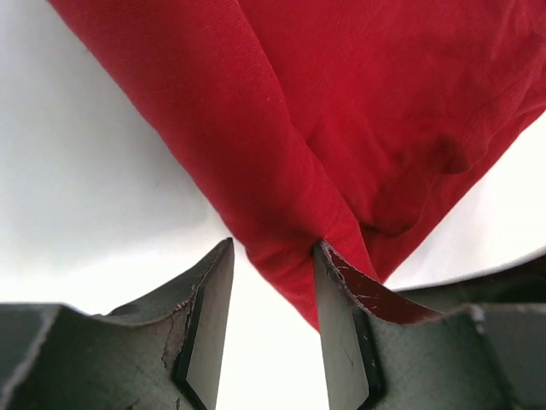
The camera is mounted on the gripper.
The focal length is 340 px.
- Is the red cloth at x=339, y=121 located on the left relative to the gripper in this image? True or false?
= False
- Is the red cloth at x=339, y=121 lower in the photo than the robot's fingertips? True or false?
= False
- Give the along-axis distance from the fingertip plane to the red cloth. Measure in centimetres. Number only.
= 6.7
